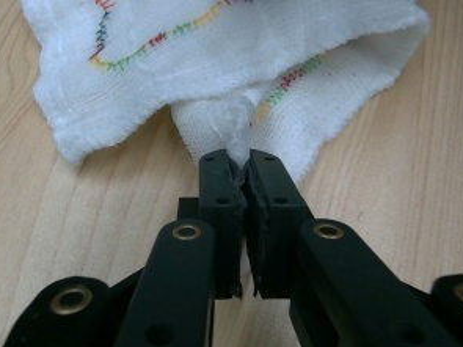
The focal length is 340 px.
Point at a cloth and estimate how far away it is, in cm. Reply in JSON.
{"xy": [266, 68], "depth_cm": 10.8}
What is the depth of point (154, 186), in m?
0.119
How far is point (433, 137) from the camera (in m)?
0.127
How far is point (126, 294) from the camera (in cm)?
6.5
